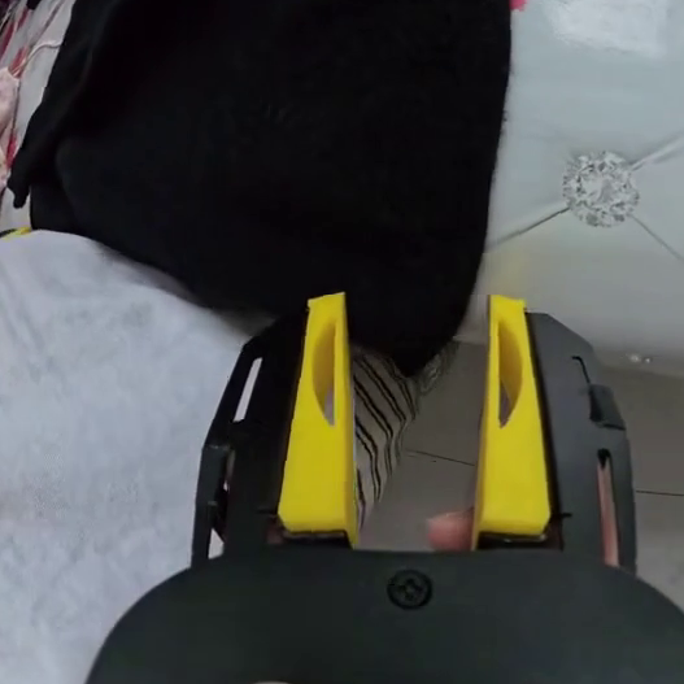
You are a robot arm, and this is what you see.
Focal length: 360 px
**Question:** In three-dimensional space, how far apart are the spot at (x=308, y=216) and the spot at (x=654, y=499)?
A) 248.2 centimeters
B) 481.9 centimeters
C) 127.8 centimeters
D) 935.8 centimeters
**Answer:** C

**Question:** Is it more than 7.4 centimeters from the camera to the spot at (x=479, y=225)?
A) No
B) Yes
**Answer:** B

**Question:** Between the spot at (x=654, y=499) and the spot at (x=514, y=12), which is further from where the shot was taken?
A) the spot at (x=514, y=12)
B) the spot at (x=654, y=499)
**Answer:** B

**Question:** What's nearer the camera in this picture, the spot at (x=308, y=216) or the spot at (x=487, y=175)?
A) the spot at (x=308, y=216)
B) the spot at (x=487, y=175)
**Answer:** B

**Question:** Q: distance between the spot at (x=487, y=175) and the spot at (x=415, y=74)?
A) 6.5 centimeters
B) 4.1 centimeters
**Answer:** A

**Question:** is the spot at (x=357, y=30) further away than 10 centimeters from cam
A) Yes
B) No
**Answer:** A

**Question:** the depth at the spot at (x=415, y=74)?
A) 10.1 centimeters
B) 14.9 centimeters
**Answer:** B

